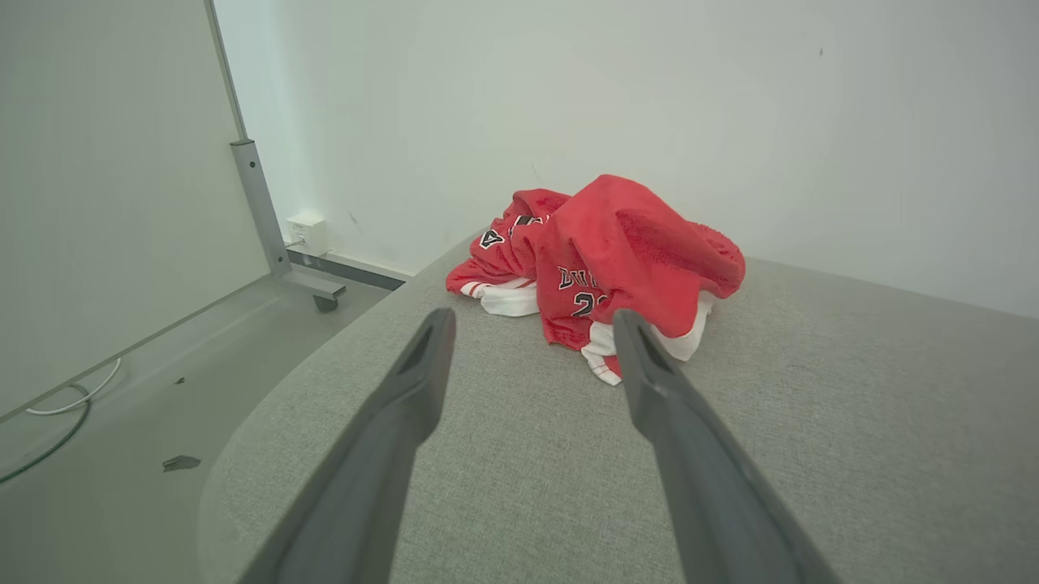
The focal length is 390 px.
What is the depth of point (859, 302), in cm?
38.8
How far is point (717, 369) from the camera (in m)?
0.298
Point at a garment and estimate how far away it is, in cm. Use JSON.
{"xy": [586, 254], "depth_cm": 25.3}
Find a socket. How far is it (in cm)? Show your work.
Location: (304, 224)
Edges: (304, 213), (310, 255)
Size in pixels = √((310 - 304)² + (255 - 213)²) = 42 px
Real size ≈ 10.7 cm
Depth = focal length × real size / size in pixels = 390 × 10.7 / 42 = 99.4 cm
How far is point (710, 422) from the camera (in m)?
0.071
